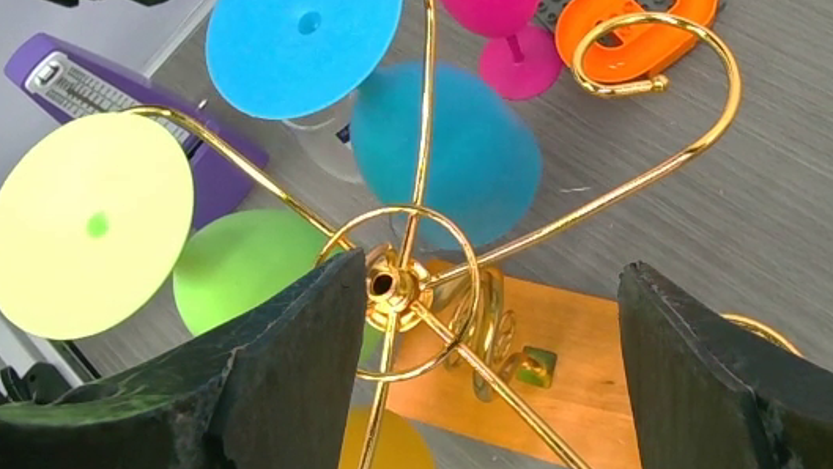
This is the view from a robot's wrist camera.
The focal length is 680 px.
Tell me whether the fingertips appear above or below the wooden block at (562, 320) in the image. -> Above
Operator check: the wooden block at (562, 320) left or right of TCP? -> Right
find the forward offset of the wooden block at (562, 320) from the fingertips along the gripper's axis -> 16.8 cm
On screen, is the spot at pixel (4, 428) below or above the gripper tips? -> Below
